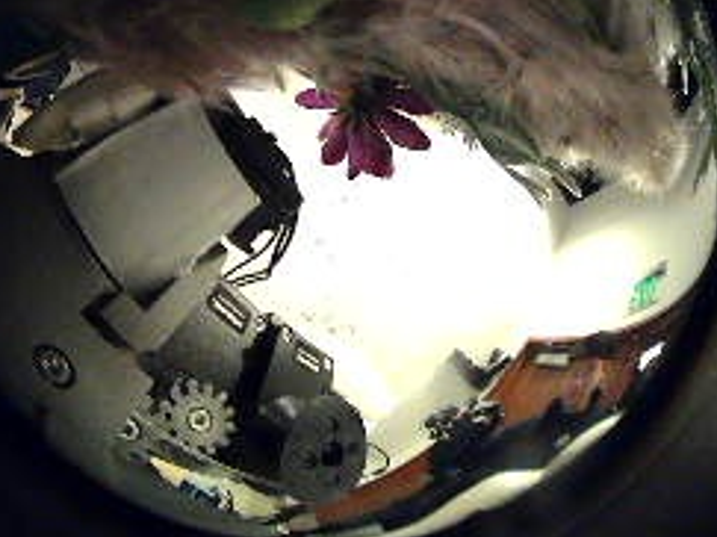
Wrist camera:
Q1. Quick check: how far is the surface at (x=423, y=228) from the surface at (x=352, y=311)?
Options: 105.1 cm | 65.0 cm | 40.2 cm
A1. 65.0 cm

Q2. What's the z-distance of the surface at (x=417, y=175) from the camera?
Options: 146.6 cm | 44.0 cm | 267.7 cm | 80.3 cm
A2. 146.6 cm

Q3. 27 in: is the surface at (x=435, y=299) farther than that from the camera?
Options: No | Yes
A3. Yes

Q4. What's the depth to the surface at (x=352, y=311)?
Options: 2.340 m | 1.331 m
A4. 1.331 m

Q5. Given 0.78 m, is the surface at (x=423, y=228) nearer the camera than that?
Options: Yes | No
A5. No

